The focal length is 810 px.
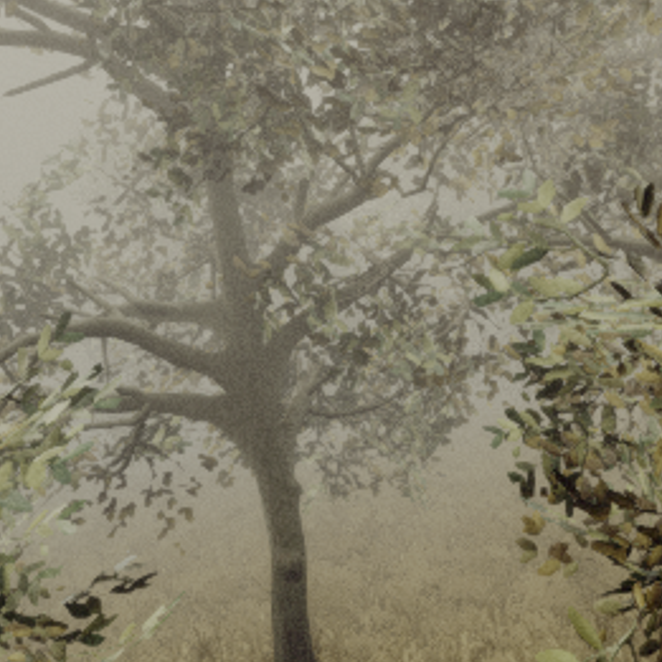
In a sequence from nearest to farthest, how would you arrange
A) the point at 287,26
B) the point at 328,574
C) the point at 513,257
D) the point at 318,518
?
the point at 513,257 → the point at 287,26 → the point at 328,574 → the point at 318,518

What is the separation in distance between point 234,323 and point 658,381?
614cm

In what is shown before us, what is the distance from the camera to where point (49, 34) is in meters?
8.05

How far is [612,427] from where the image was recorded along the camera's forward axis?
573 cm

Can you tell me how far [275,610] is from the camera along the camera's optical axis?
868cm

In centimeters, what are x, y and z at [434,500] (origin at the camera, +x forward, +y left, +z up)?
(1828, -224, -343)

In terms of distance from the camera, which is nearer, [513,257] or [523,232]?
[513,257]

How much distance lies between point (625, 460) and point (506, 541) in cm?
827

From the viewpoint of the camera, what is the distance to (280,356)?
903 cm

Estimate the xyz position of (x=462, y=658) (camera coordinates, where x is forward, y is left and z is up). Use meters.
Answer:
(8.46, -1.27, -3.01)

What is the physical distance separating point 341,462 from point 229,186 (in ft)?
20.2

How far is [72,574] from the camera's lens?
18.8m

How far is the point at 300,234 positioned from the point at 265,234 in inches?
165

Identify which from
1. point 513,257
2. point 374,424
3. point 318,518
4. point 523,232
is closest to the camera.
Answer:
point 513,257

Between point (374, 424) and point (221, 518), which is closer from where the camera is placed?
point (374, 424)

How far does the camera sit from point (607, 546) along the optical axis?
4430 mm

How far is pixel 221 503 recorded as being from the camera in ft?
81.7

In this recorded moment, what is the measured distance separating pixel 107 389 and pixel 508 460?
61.2 feet

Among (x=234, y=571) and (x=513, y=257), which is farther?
(x=234, y=571)

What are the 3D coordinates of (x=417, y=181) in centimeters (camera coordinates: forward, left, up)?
(1133, -124, 218)

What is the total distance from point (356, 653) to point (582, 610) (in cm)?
255

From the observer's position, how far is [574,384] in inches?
219
